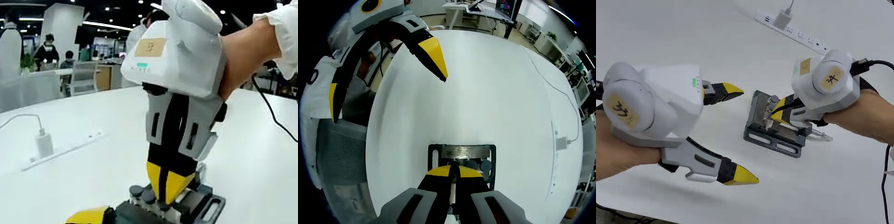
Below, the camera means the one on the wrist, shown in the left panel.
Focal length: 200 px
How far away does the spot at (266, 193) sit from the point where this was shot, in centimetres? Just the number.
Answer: 29.8
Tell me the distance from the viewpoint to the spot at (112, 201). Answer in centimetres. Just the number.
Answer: 30.7
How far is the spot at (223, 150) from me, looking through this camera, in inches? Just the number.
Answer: 19.4
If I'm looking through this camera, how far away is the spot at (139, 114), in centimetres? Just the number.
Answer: 79.9
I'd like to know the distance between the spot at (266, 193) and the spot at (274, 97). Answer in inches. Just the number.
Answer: 58.4
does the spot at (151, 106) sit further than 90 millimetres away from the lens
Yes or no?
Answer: Yes.
